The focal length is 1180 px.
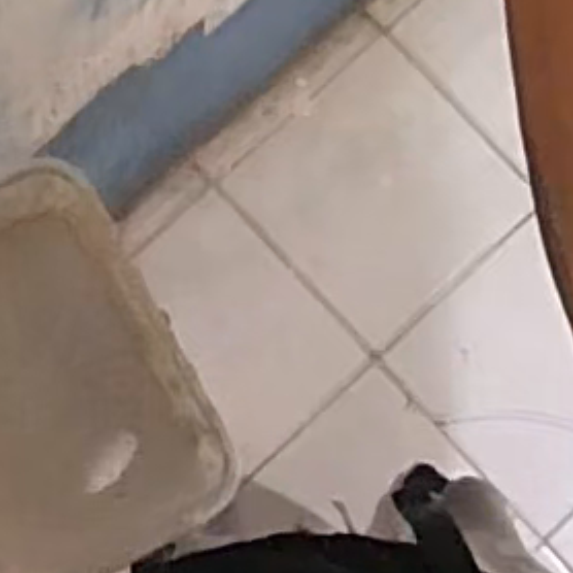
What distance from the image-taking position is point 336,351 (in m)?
1.534

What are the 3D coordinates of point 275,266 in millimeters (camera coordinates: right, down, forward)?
(-15, -25, 1514)

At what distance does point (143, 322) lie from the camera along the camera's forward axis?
0.517 metres

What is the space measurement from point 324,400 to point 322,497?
4.80 inches

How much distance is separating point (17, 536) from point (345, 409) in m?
1.059

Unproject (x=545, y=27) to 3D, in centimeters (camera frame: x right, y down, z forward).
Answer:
(7.4, -7.4, 34.3)

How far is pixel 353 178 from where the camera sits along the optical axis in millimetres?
1523

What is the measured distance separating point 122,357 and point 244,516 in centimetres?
99.6

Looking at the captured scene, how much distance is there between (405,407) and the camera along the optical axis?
153.7cm

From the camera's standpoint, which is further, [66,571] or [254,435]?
[254,435]

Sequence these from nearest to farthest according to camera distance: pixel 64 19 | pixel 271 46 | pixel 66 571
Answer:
pixel 66 571 < pixel 64 19 < pixel 271 46

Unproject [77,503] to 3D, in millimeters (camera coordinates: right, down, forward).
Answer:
(-91, 95, 512)

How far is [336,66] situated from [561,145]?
1.186 meters

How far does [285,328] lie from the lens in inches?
59.97

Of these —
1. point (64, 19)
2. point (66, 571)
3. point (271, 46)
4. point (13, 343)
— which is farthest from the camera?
point (271, 46)

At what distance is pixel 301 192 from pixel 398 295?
18.1 cm

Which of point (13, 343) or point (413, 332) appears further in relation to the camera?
point (413, 332)

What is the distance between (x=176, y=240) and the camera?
4.819 ft

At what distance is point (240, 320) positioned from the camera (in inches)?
59.21

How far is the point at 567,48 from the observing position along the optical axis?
13.38 inches

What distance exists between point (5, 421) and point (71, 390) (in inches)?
1.32

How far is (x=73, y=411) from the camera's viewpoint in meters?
0.536

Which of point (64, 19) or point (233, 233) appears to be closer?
point (64, 19)
